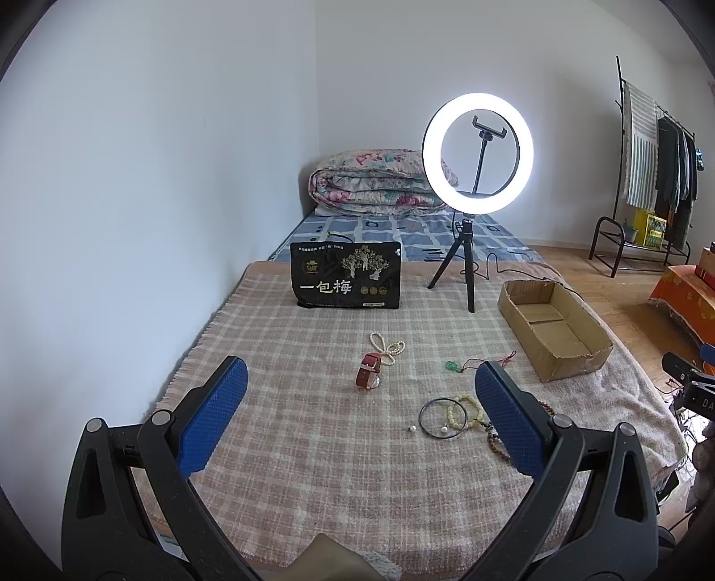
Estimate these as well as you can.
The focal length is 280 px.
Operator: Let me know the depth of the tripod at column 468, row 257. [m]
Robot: 0.583
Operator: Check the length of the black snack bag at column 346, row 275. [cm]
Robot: 23.7
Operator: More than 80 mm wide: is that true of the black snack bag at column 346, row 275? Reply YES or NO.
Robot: YES
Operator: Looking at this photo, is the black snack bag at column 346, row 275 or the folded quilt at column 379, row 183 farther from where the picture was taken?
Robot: folded quilt
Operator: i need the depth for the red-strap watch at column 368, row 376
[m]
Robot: 0.382
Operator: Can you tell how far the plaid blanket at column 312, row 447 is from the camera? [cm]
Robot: 31.7
